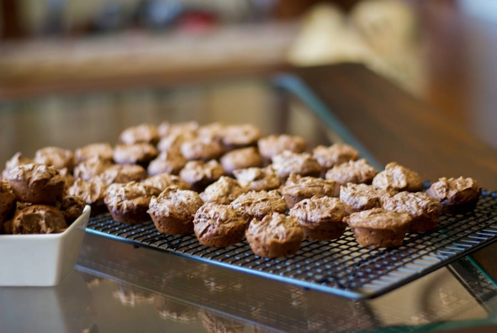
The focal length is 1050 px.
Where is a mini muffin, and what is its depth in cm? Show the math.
Pixel: (378, 227)
Edges: (343, 221), (407, 228)
Apparent size = sqrt((407 - 343)**2 + (228 - 221)**2) = 64 px
Physical size ~ 4.7 cm
Distance from the camera = focal length * physical size / apparent size = 1050 * 4.7 / 64 = 77.1 cm
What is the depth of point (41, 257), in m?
0.760
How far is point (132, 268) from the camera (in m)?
0.791
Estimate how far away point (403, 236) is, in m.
0.773
